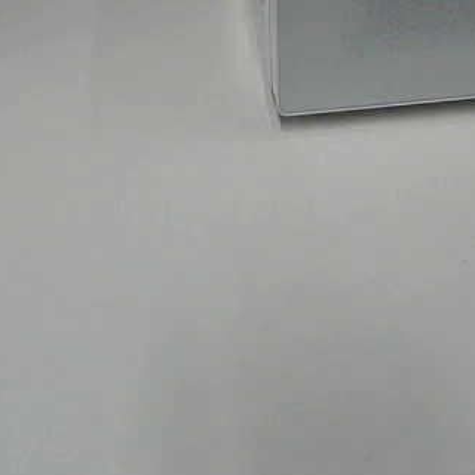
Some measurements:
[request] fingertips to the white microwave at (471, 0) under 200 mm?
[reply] Nope
